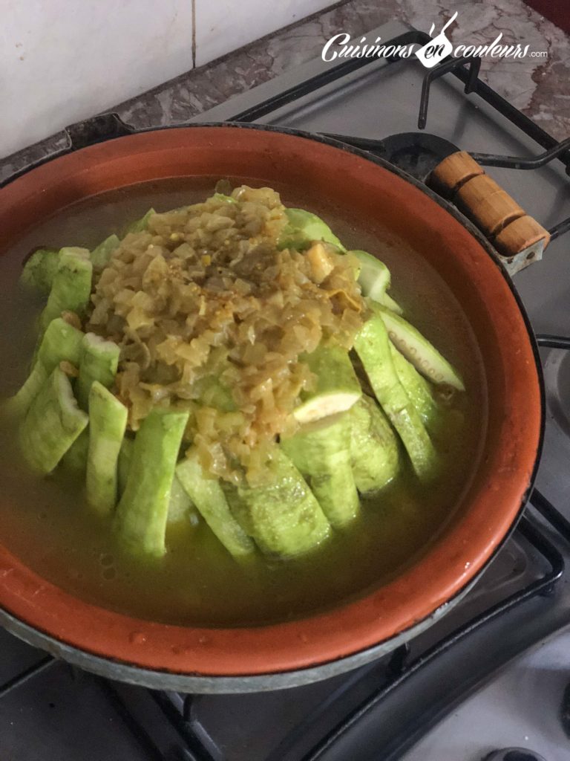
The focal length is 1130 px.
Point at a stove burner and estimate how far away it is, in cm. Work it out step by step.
Position in the image: (415, 152)
Edge pixels: (378, 151), (457, 150)
Apparent size = √((457 − 378)² + (151 − 150)²) = 79 px
Real size ≈ 5.8 cm
Distance from the camera = focal length × real size / apparent size = 1130 × 5.8 / 79 = 83.0 cm
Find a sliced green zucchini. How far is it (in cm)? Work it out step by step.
Position in the image: (393, 394)
Edge pixels: (365, 323), (429, 477)
Apparent size = √((429 − 365)² + (477 − 323)²) = 167 px
Real size ≈ 9.1 cm
Distance from the camera = focal length × real size / apparent size = 1130 × 9.1 / 167 = 61.6 cm
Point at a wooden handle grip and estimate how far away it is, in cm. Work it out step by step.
Position in the image: (490, 210)
Edge pixels: (441, 161), (539, 258)
Apparent size = √((539 − 441)² + (258 − 161)²) = 138 px
Real size ≈ 8.2 cm
Distance from the camera = focal length × real size / apparent size = 1130 × 8.2 / 138 = 67.1 cm
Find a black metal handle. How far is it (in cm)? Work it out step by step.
Position in the image: (96, 130)
Edge pixels: (67, 137), (129, 124)
Apparent size = √((129 − 67)² + (137 − 124)²) = 63 px
Real size ≈ 3.9 cm
Distance from the camera = focal length × real size / apparent size = 1130 × 3.9 / 63 = 70.0 cm
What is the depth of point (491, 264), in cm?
64.8
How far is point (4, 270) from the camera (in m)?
0.678
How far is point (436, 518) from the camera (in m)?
0.611
